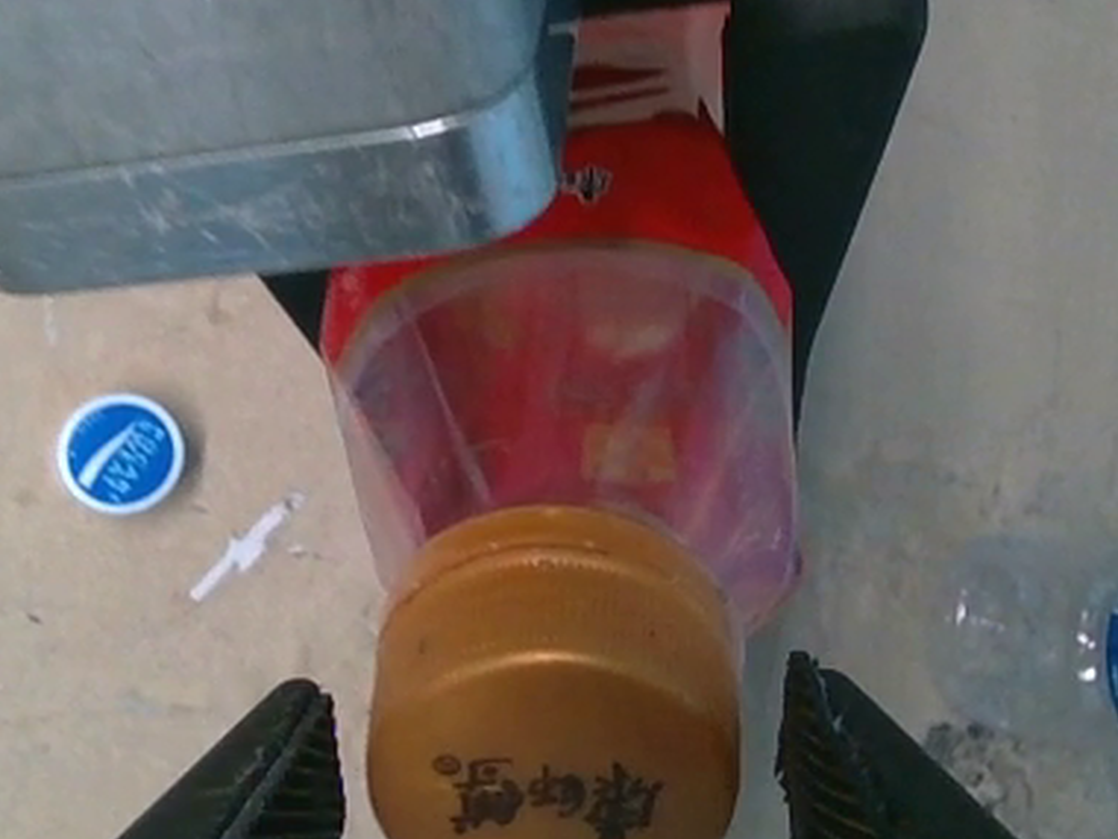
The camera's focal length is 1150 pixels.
Question: To centre the blue cap at (121, 444) in the photo, should the camera be panned left or right?
A) left
B) right
Answer: A

Question: To have a horizontal scan of the image reach the blue cap at (121, 444) only after the orange-brown cap at (553, 743), should it begin at the right or left edge?
A) left
B) right
Answer: B

Question: Suppose you list the objects from nearest to farthest relative to the camera. Is the orange-brown cap at (553, 743) listed earlier than the blue cap at (121, 444)?
A) yes
B) no
Answer: A

